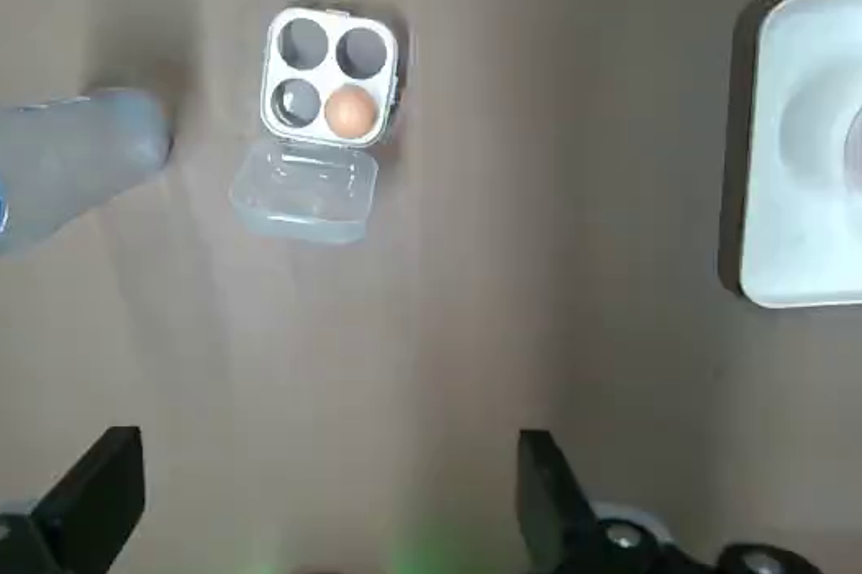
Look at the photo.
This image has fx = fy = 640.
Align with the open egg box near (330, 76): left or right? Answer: The answer is left.
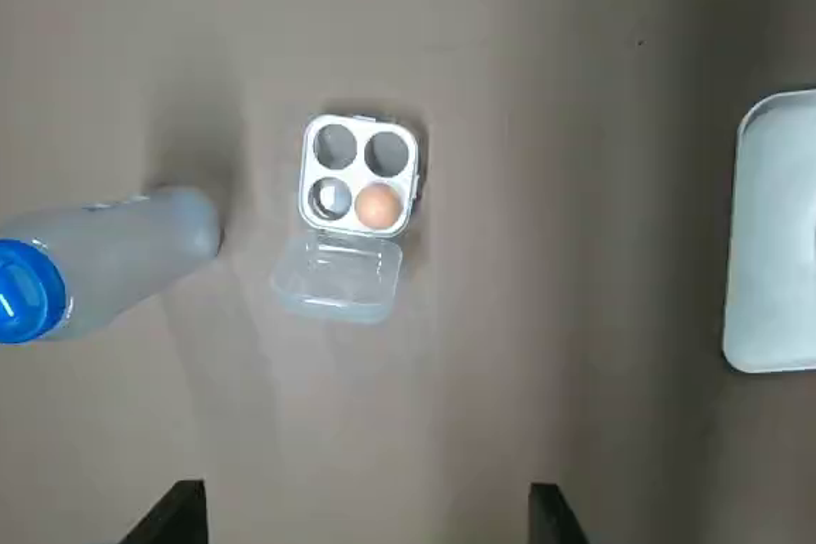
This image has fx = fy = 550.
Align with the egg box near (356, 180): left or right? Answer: The answer is left.
